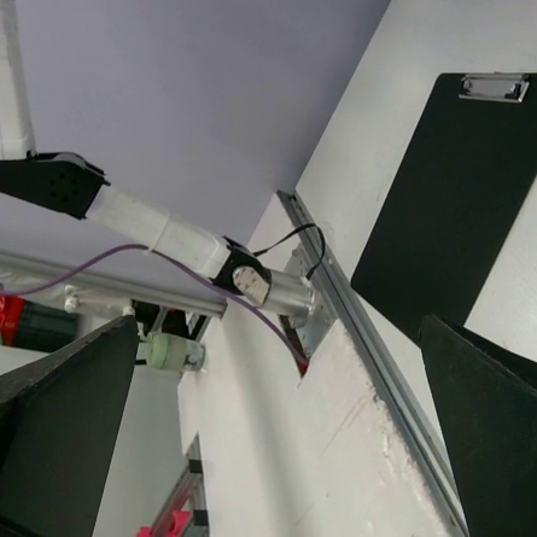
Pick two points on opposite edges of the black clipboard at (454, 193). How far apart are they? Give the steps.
Real size ≈ 30.4 cm
Endpoints: (392, 322), (512, 74)
Apparent size = sqrt((512 - 392)^2 + (322 - 74)^2) = 276 px
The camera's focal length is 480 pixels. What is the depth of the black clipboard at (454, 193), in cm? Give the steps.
Depth = focal length * real size / apparent size = 480 * 30.4 / 276 = 52.9 cm
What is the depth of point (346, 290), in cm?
67.8
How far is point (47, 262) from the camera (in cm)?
95.2
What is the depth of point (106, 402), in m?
0.122
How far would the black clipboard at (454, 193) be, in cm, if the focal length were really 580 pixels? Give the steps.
Depth = focal length * real size / apparent size = 580 * 30.4 / 276 = 63.9 cm
